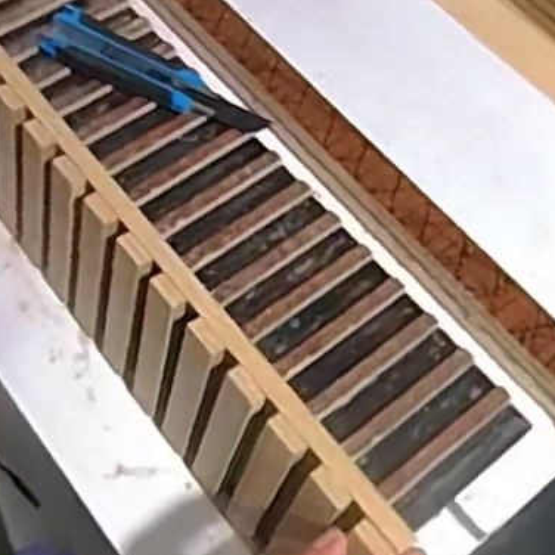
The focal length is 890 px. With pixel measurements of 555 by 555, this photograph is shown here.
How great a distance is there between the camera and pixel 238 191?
1.944ft

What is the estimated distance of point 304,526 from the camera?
0.436 meters

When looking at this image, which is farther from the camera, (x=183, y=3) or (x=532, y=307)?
(x=183, y=3)

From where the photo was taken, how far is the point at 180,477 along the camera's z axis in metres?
0.517

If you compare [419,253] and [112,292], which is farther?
[419,253]

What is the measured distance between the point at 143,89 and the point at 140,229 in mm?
191

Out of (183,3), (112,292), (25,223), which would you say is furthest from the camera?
(183,3)

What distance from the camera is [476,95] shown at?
2.156ft

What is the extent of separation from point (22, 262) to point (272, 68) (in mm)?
217

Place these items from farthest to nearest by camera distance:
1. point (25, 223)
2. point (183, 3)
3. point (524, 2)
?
1. point (524, 2)
2. point (183, 3)
3. point (25, 223)

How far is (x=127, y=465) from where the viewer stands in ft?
1.700

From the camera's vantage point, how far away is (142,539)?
1.638 feet

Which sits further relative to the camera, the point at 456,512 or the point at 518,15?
the point at 518,15

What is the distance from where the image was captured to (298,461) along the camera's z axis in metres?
0.413

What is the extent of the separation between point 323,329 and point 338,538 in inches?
6.57

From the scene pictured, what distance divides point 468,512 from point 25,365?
0.275m

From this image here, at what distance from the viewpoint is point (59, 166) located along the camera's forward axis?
0.480 meters

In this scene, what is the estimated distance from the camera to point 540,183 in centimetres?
62.5

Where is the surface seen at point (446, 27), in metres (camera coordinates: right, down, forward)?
(0.132, -0.196, 0.690)

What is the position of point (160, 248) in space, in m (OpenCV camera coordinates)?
(-0.061, -0.015, 0.458)

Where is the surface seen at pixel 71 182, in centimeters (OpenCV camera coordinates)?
(-11.1, -5.1, 47.8)

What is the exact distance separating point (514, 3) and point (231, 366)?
1.531 feet

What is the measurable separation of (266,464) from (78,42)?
0.350m
